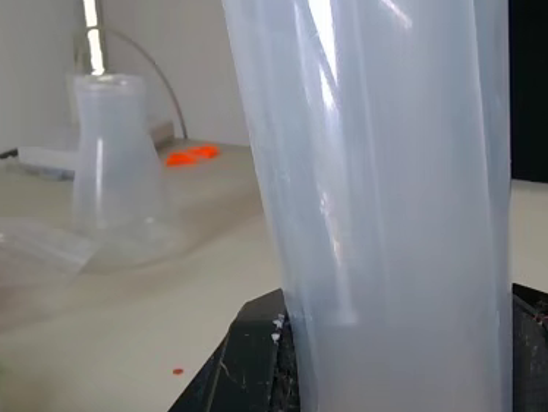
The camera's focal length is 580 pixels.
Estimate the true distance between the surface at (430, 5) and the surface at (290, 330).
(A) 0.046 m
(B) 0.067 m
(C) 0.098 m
(A)
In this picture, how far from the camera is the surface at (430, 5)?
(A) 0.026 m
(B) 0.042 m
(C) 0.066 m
(C)
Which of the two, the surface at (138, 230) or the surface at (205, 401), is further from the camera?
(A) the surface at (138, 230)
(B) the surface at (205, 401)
(A)
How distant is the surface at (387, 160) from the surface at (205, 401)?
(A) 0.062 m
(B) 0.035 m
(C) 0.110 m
(B)
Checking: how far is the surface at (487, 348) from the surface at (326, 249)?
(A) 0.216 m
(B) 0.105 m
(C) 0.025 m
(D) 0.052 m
(C)
